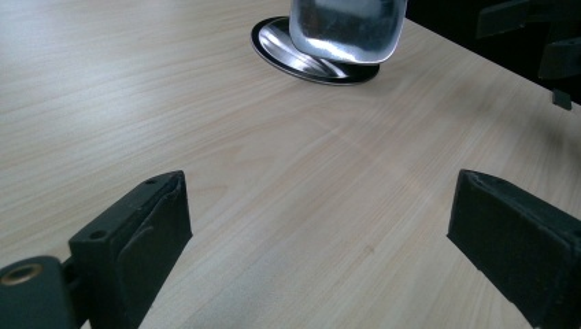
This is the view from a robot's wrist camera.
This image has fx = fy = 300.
How far does the blade at column 347, row 28 sit from the spot at column 385, row 176? Give it in millimeters. approx. 148 mm
How far does the spot at column 97, row 111 sit from the spot at column 206, row 295? Give it in millimeters. approx. 152 mm
How far does the spot at column 14, row 213 sit from the spot at column 402, row 36? Give it in millimeters. approx. 445 mm
